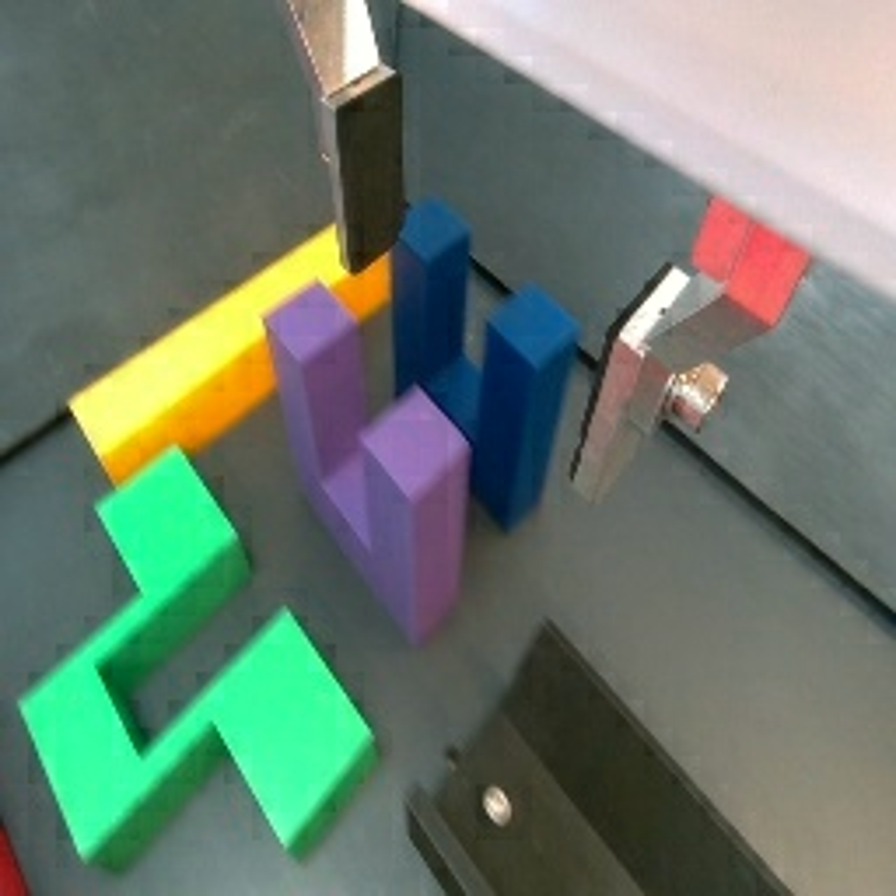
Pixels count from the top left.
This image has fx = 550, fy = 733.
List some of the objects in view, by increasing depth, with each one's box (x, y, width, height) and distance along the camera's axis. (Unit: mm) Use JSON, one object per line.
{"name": "purple U-shaped block", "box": [266, 284, 203, 360], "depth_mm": 209}
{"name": "green block", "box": [21, 452, 353, 420], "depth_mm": 229}
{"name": "black metal bracket", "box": [406, 623, 385, 273], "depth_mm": 240}
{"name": "blue U-shaped block", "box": [392, 200, 186, 328], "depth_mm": 256}
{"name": "yellow rectangular block", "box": [70, 228, 318, 255], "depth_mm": 308}

